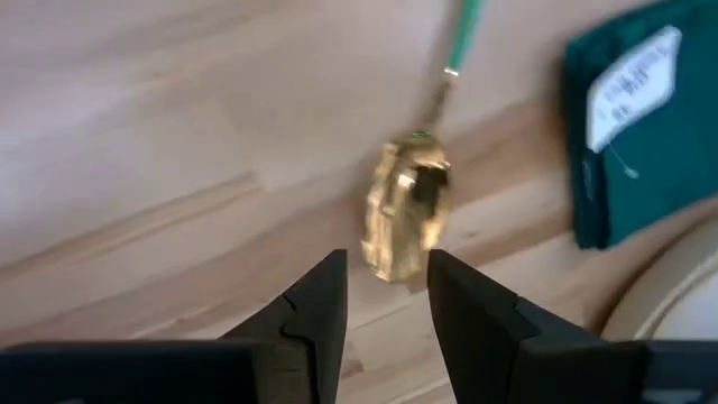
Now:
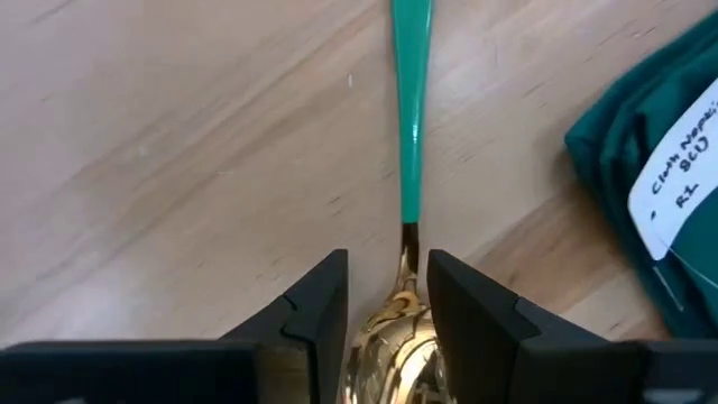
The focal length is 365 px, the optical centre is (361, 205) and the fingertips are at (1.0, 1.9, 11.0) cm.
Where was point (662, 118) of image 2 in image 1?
[630, 43]
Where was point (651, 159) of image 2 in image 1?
[614, 73]
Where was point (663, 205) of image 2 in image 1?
[610, 114]
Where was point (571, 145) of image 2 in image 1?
[569, 52]
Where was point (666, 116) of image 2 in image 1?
[631, 44]
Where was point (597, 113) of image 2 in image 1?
[591, 33]
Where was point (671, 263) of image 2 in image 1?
[598, 159]
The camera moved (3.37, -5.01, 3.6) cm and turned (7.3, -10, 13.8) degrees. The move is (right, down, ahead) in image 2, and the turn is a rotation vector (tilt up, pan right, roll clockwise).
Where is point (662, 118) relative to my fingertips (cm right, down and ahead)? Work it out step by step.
In image 1: (630, 43)
Lens distortion: small
With the camera's turn undone = (630, 43) rotated by (-7.3, 10, -13.8) degrees = (673, 6)
Shift in y = 6 − 118 = -112 px
Pixels from centre = 6 − 205 = -199 px
Depth = (focal length × move down − pixels from centre × move ahead) / shift = (365 × (-5.01) − (-199) × 3.6) / (-112) = (-1828.65 − (-716.4)) / (-112) = -1112.25 / (-112) = 9.9 cm
Right of the camera = (x − centre x) × depth / focal length = (662 − 361) × 9.9 / 365 = 8.2 cm
Down from the camera = (y − centre y) × depth / focal length = (118 − 205) × 9.9 / 365 = -2.4 cm
Offset = (right, down, depth) − fingertips = (8.2, -2.4, 9.9) − (1.0, 1.9, 11.0) = (7.2, -4.3, -1.1) cm
If I closed now, would that point be between the fingertips? no
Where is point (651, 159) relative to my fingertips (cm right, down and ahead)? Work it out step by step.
In image 1: (614, 73)
Lens distortion: small
With the camera's turn undone = (614, 73) rotated by (-7.3, 10, -13.8) degrees = (665, 40)
Shift in y = 40 − 159 = -119 px
Pixels from centre = 40 − 205 = -165 px
Depth = (focal length × move down − pixels from centre × move ahead) / shift = (365 × (-5.01) − (-165) × 3.6) / (-119) = (-1828.65 − (-594)) / (-119) = -1234.65 / (-119) = 10.4 cm
Right of the camera = (x − centre x) × depth / focal length = (651 − 361) × 10.4 / 365 = 8.3 cm
Down from the camera = (y − centre y) × depth / focal length = (159 − 205) × 10.4 / 365 = -1.3 cm
Offset = (right, down, depth) − fingertips = (8.3, -1.3, 10.4) − (1.0, 1.9, 11.0) = (7.3, -3.2, -0.6) cm
If I closed now, would that point be between the fingertips? no
